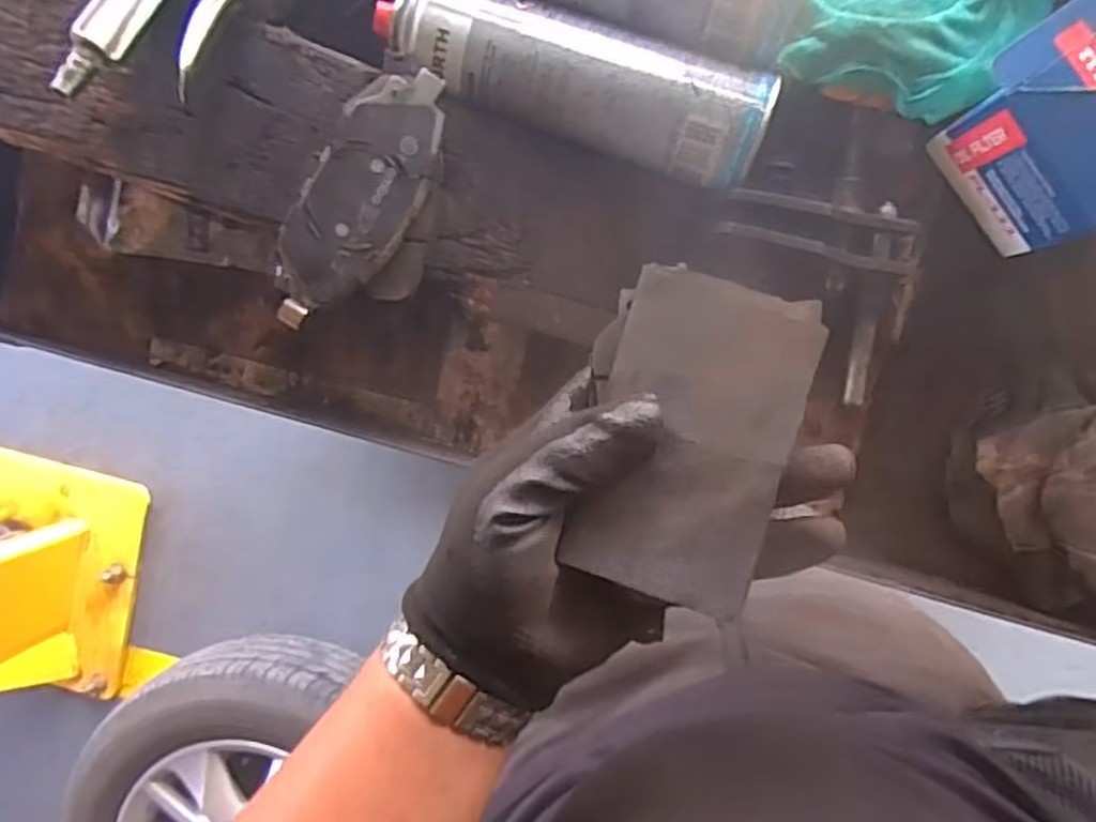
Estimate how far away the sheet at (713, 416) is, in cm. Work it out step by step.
Endpoints: (727, 279), (633, 591)
Physical size ≈ 11.8 cm
Size in the image = √((727 - 633)² + (591 - 279)²) = 326 px
Focal length ≈ 780 px
Distance from the camera = focal length · physical size / size in the image = 780 · 11.8 / 326 = 28.2 cm
